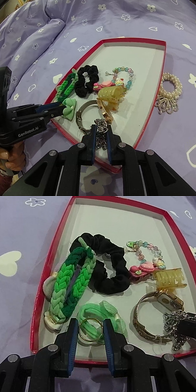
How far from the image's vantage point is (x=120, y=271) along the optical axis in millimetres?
150

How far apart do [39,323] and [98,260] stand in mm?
104

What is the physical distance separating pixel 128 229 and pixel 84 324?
0.598 feet

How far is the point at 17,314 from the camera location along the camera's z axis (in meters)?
0.113

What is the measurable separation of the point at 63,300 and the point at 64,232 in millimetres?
110

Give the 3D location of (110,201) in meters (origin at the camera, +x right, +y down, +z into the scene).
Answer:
(0.030, -0.192, 0.230)

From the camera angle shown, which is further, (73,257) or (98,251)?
(98,251)

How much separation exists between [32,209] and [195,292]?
0.303m

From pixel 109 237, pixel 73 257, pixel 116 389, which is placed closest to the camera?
pixel 116 389

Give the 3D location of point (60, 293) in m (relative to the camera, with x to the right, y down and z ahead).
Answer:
(-0.034, 0.000, 0.119)

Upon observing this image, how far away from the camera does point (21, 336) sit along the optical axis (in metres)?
0.105

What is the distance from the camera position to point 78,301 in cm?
14.0

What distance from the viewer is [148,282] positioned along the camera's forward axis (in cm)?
16.7

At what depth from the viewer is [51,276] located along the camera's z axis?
0.123 meters

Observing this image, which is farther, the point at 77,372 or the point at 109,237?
the point at 109,237

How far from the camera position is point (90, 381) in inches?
3.88

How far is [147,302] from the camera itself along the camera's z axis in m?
0.154

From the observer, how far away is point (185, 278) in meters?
0.185

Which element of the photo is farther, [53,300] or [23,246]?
[23,246]

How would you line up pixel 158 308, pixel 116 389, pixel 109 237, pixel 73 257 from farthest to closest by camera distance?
pixel 109 237, pixel 158 308, pixel 73 257, pixel 116 389

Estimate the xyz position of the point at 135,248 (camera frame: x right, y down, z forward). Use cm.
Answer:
(5.7, -7.0, 19.2)

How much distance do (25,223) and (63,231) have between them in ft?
0.216
